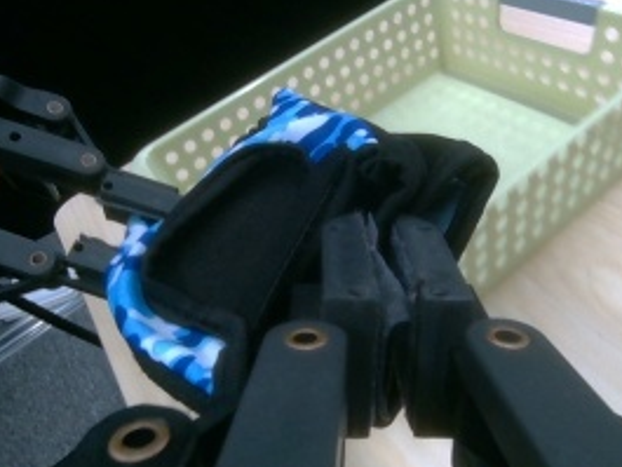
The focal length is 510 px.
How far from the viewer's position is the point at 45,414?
1.098 m

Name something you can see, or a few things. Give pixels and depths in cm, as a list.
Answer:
- glove (301, 207): 9.8 cm

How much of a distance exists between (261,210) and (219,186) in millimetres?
13

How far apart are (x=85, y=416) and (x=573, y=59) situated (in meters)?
1.089

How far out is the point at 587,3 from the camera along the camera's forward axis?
0.313 meters

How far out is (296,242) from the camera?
9.4cm

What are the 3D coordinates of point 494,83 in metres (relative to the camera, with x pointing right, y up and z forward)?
(0.153, 0.125, 0.415)

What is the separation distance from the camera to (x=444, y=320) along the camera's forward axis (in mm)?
74

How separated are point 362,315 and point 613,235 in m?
0.280

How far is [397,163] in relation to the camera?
99 millimetres

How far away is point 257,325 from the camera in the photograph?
0.295 ft

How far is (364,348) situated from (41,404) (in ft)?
4.091

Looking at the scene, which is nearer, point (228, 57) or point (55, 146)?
point (55, 146)

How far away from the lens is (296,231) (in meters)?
0.096

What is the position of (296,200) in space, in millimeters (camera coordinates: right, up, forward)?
(-3, 6, 100)

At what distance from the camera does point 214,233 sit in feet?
0.342

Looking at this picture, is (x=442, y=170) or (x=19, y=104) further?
(x=19, y=104)

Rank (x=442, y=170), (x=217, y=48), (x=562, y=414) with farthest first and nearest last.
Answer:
(x=217, y=48)
(x=442, y=170)
(x=562, y=414)
